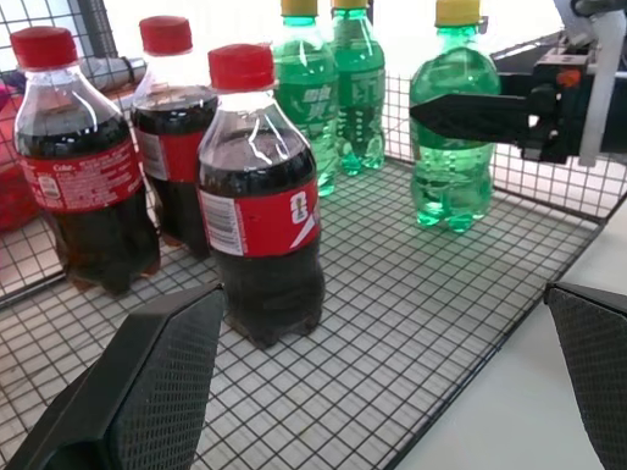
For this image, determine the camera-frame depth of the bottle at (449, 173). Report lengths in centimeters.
~33.6 cm
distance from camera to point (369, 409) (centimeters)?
~23.6 cm
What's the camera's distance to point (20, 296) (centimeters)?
~32.9 cm
